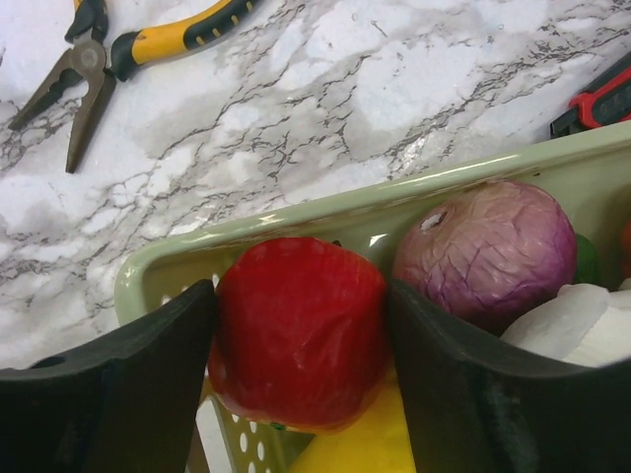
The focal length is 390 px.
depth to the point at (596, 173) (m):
0.189
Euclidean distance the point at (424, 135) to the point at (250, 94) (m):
0.093
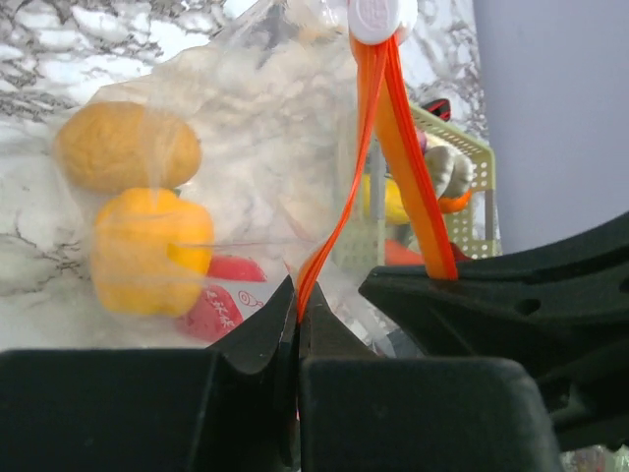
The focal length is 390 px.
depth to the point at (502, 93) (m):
0.786
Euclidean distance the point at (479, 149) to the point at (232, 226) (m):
0.417
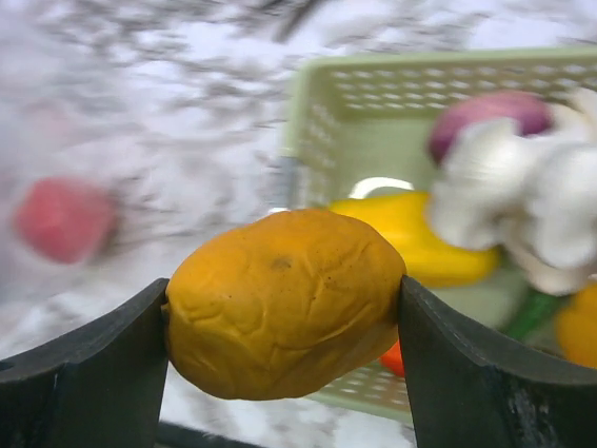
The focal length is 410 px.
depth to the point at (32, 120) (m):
0.474
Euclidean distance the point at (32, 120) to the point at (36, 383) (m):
0.506
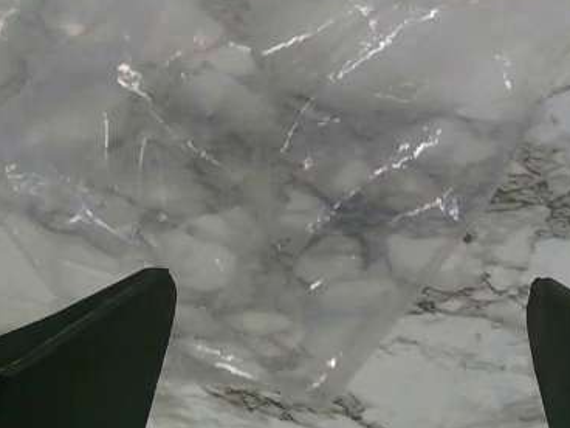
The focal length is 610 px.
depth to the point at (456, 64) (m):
0.218
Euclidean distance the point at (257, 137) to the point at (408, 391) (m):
0.126
